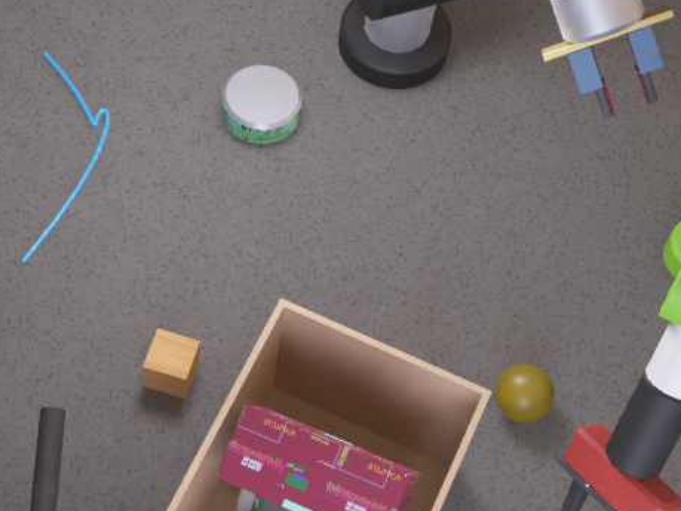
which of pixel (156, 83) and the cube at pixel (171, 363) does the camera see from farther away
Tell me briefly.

I think pixel (156, 83).

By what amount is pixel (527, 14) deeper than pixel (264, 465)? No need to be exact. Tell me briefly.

By about 0.5 metres.

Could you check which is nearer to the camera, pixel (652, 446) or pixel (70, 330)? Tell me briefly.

pixel (652, 446)

